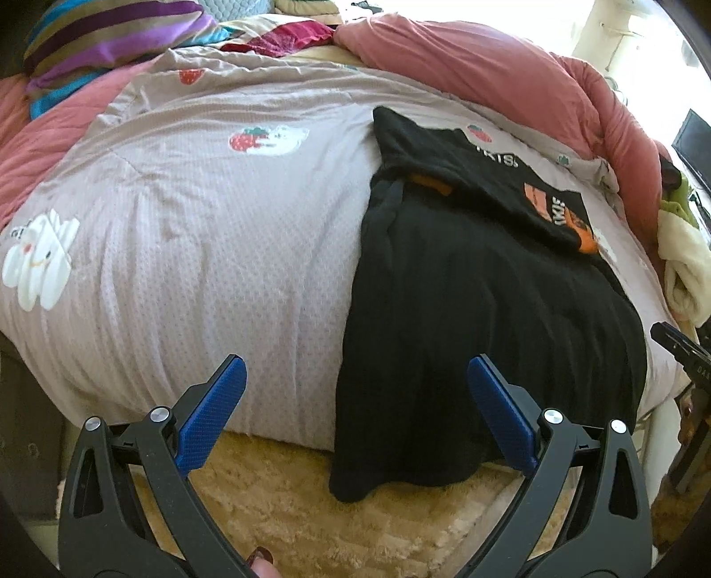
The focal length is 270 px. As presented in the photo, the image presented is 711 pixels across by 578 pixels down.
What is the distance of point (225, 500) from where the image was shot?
0.119 metres

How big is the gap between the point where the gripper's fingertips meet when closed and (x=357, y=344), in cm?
1.5

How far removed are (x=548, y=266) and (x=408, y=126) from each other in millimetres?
235

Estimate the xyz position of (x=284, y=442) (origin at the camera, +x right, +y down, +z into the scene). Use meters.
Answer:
(-0.046, 0.104, 0.155)

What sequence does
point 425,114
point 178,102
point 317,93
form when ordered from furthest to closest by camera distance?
point 425,114 → point 317,93 → point 178,102

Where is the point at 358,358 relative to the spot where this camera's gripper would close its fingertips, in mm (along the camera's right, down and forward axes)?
(2, 5, 13)

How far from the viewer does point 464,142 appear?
0.367m

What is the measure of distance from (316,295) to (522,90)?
0.683 meters

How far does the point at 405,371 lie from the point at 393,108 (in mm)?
448

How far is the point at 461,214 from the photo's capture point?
0.803 feet

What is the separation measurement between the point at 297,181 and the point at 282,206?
1.53 inches

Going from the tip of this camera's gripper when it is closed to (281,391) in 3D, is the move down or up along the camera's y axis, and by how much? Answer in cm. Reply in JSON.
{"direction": "down", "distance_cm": 2.6}

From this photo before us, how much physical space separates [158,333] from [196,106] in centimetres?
33.3

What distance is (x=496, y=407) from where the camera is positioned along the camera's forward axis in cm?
8.2

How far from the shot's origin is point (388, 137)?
279 millimetres

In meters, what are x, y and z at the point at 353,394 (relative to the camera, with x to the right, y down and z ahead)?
(-0.001, 0.059, 0.139)

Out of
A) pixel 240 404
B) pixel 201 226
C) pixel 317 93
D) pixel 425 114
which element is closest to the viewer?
pixel 240 404

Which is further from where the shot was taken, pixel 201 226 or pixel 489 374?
pixel 201 226

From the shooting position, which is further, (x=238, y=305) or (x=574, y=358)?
(x=574, y=358)

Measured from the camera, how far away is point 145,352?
0.125 m

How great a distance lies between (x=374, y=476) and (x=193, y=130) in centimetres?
39.9

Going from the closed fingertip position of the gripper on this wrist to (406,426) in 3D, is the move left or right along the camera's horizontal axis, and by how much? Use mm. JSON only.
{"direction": "right", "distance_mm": 29}

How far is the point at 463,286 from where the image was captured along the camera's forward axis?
0.582 feet

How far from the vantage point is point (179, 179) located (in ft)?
0.672

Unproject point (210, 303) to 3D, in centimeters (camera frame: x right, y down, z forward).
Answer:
(-8.6, 1.1, 14.8)

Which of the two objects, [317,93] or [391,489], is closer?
[391,489]

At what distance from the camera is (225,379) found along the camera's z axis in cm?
9.2
